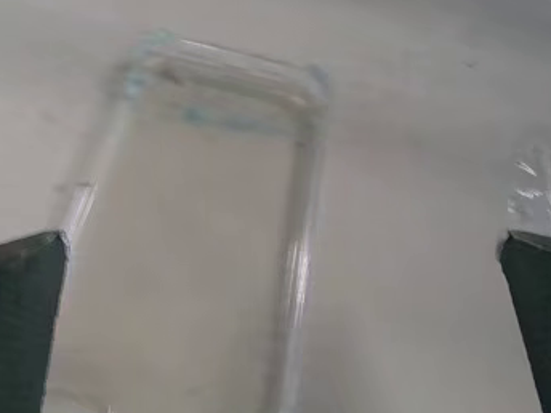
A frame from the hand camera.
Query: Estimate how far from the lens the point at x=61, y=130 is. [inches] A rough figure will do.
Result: Roughly 7 in.
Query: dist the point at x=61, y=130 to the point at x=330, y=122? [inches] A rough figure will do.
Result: roughly 3 in
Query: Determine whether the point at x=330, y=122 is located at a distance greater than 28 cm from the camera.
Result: No.
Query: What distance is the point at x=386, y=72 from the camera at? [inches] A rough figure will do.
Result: Depth: 8 in.
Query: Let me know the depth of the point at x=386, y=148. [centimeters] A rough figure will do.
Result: Depth: 19 cm.
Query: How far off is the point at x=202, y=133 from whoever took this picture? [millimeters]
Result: Roughly 181 mm.
